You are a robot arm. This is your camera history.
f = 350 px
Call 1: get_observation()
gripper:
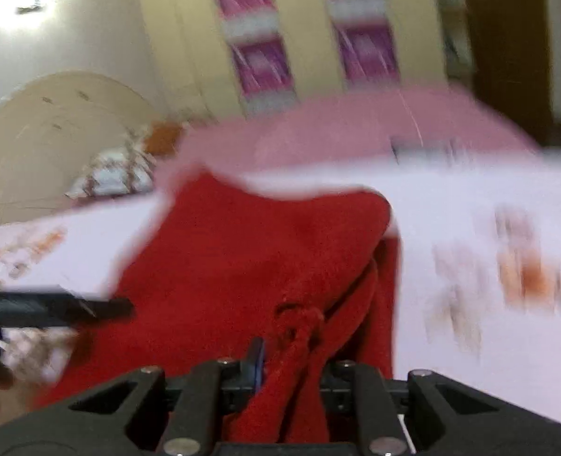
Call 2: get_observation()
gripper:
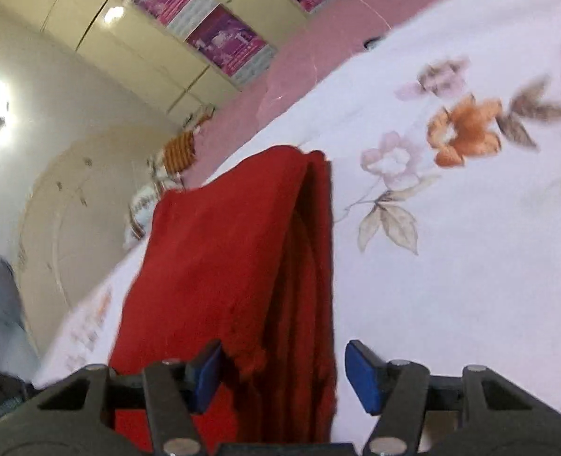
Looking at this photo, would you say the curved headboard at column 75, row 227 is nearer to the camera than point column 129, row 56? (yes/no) yes
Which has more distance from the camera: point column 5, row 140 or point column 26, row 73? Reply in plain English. That's point column 26, row 73.
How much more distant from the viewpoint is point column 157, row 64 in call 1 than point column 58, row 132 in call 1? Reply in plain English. by 0.94 m
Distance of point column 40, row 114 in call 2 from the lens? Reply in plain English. Depth: 1.70 m.
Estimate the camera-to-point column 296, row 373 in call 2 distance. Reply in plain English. Depth: 0.13 m.
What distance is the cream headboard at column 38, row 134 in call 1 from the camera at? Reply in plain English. Estimated at 1.33 m.
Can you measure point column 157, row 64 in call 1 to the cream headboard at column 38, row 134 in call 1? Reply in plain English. That's roughly 1.34 m.
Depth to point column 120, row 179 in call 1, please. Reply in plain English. About 1.36 m.
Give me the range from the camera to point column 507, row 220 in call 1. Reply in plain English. I'd say 0.26 m.
